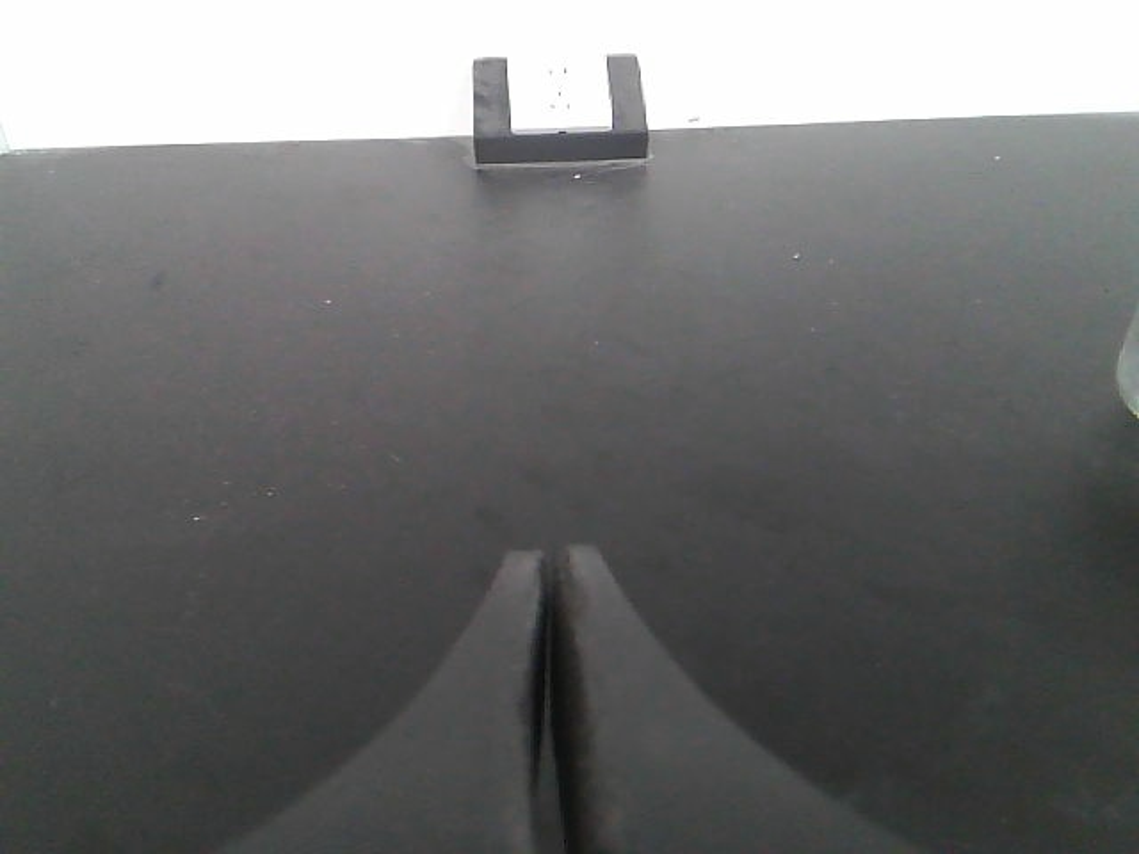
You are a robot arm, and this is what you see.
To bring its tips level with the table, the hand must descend 13.8 centimeters.
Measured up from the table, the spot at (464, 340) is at 0.0 centimeters.
